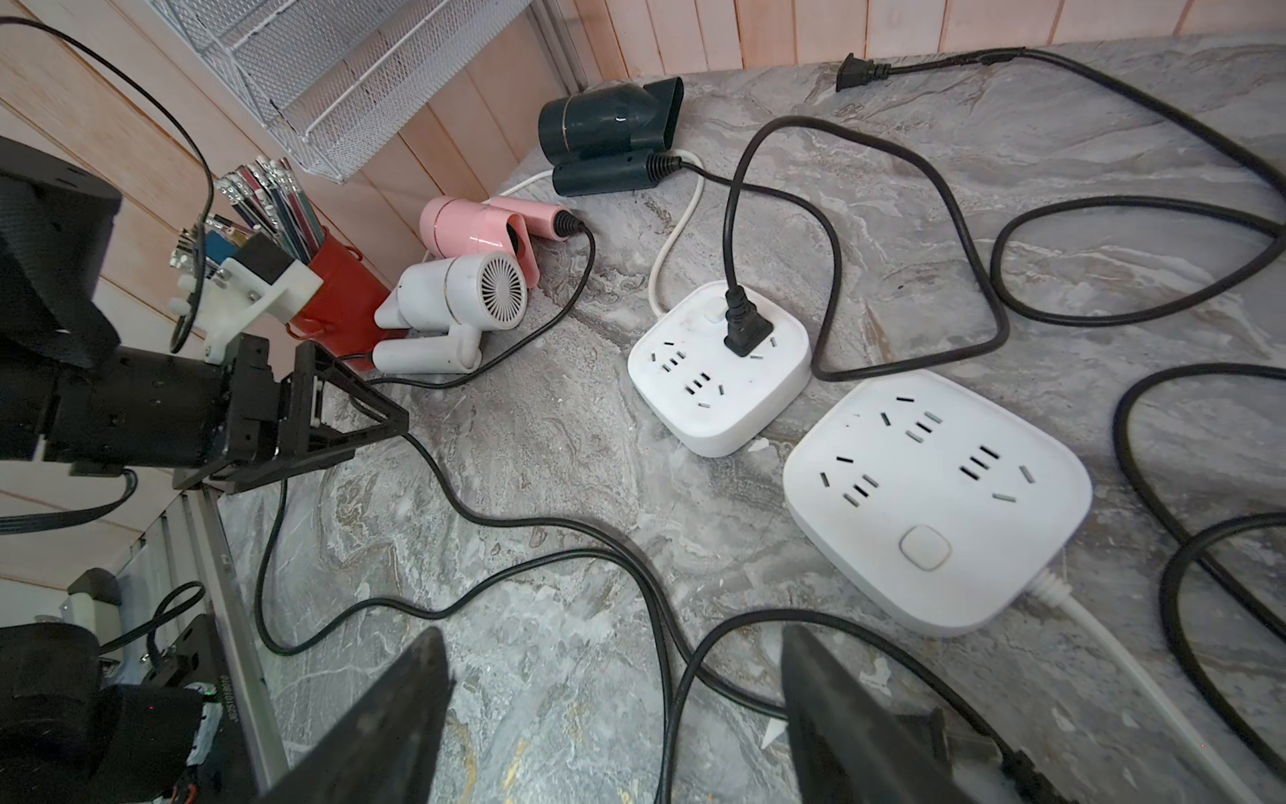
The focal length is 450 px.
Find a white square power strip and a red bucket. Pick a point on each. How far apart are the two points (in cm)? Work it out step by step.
White square power strip: at (935, 495), depth ≈ 19.9 cm
Red bucket: at (337, 316), depth ≈ 45.1 cm
Gap in the image plane ≈ 43.7 cm
Depth gap = 45.1 - 19.9 = 25.2 cm
Distance = √(gap in the image plane² + depth gap²) = √(43.7² + 25.2²) = 50.4 cm
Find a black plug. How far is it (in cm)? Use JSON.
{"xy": [747, 325], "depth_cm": 26.5}
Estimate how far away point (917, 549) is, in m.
0.191
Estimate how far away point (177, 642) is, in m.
0.387
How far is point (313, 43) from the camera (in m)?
0.448
